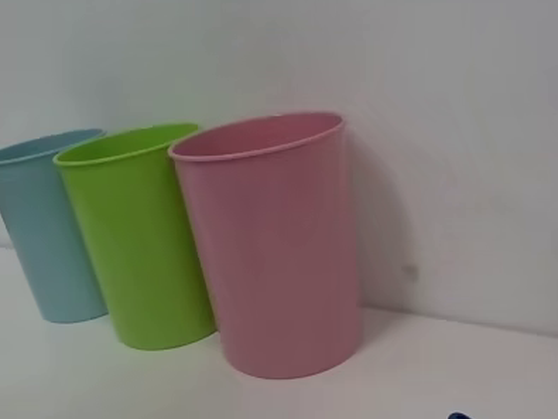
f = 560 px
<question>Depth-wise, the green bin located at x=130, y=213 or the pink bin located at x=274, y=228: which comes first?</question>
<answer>pink bin</answer>
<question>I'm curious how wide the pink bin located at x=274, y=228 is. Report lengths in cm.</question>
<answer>14.4</answer>
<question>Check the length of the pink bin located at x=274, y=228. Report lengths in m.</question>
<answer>0.265</answer>
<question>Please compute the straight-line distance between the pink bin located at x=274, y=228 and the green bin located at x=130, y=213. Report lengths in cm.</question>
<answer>16.6</answer>
